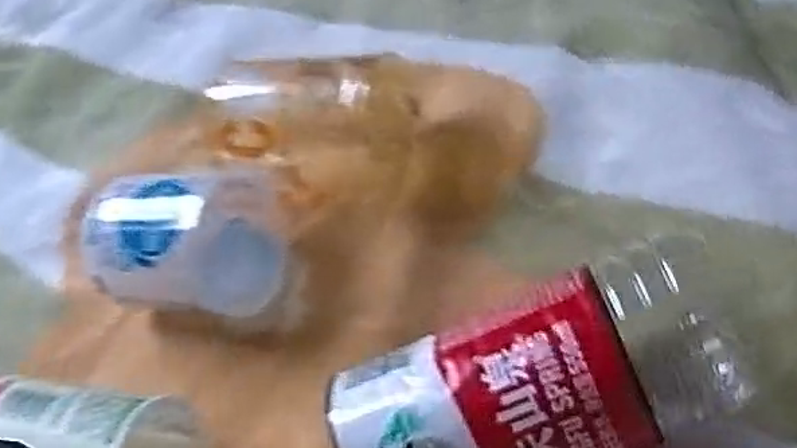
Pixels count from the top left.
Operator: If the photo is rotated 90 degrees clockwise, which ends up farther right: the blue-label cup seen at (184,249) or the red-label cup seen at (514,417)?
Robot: the blue-label cup
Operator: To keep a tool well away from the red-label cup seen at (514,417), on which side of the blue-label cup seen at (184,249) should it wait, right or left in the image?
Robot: left
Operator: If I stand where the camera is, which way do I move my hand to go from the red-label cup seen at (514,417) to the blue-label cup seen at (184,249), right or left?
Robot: left
